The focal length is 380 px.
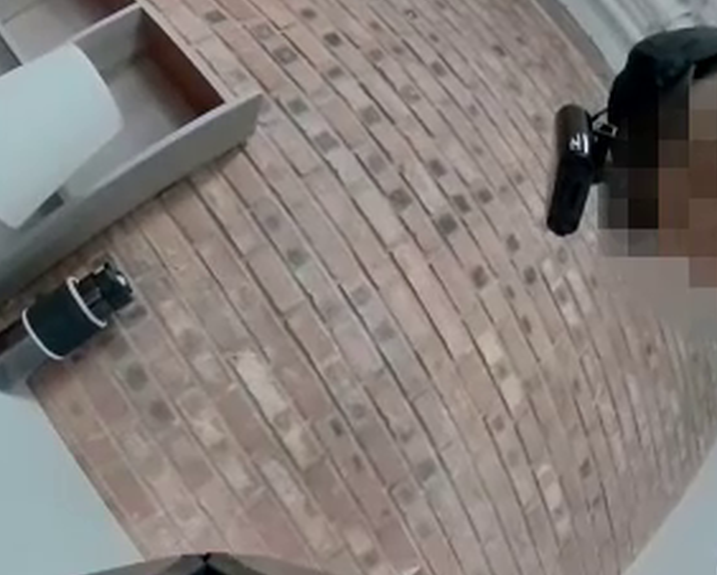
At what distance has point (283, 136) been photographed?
67.7 cm

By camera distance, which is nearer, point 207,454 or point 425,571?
point 207,454

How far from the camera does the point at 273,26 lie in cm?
71.5

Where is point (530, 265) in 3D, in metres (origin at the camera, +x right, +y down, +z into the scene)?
(0.344, -0.049, 0.826)

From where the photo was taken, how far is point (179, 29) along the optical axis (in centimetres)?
64.7

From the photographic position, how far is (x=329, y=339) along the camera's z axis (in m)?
0.645

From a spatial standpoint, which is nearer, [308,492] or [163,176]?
[163,176]

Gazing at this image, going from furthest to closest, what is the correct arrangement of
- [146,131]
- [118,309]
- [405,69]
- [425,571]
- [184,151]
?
[405,69]
[425,571]
[146,131]
[184,151]
[118,309]

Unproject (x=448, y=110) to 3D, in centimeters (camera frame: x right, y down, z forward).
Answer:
(19.4, -35.2, 81.8)

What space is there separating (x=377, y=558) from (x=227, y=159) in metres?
0.754

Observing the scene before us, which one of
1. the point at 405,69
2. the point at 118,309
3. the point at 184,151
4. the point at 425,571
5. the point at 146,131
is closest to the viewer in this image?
the point at 118,309

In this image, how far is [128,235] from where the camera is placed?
0.550m

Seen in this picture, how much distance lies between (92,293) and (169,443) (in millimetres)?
273

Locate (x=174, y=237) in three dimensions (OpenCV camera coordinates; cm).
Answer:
(-28.6, -9.0, 57.8)

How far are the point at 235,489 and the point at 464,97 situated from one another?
34.60 inches

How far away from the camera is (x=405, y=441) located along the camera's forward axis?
0.669 metres

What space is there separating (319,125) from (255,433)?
0.548m

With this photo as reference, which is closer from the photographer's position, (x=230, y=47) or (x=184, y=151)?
(x=184, y=151)

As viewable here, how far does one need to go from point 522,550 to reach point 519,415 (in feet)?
0.961

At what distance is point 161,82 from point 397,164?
0.439 meters

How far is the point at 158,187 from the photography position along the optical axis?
557 mm

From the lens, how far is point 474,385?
736mm

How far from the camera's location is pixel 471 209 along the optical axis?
792mm
